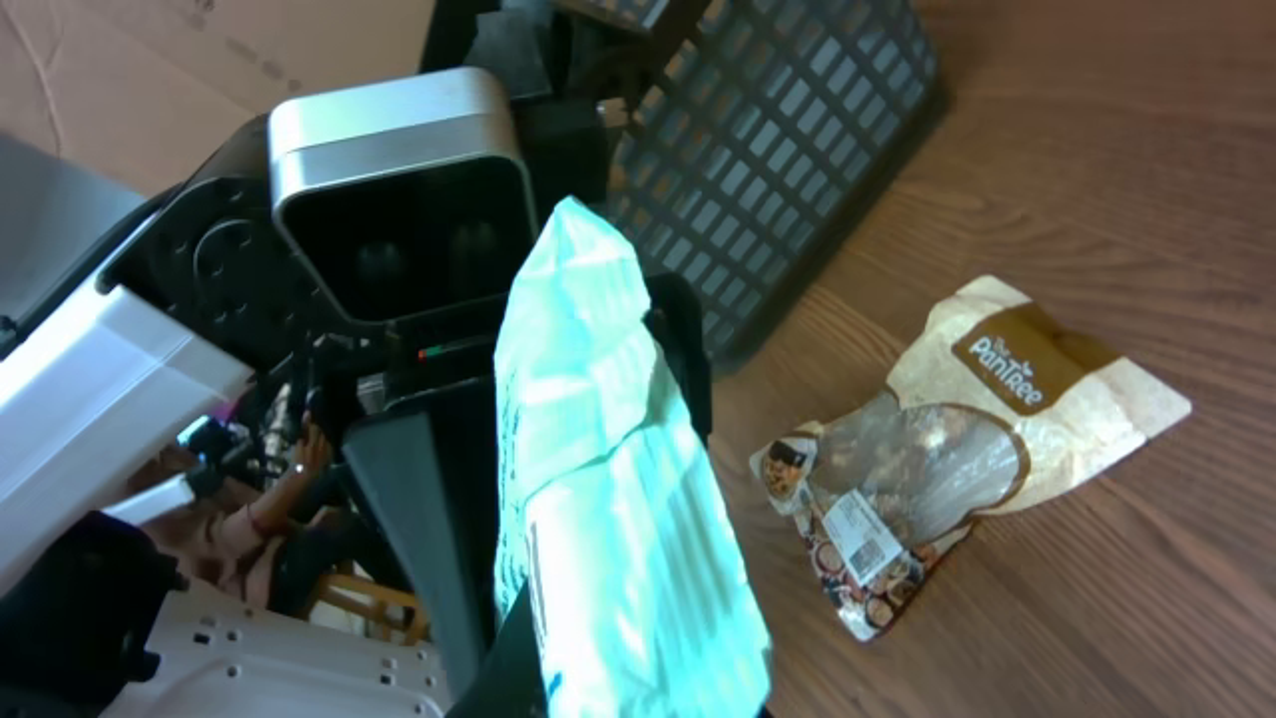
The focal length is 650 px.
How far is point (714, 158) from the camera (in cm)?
48.2
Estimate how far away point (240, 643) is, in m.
0.338
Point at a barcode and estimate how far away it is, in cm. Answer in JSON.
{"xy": [866, 557], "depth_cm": 39.9}
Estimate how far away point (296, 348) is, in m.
0.215
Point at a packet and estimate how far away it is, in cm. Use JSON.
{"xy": [1017, 407], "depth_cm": 38.2}
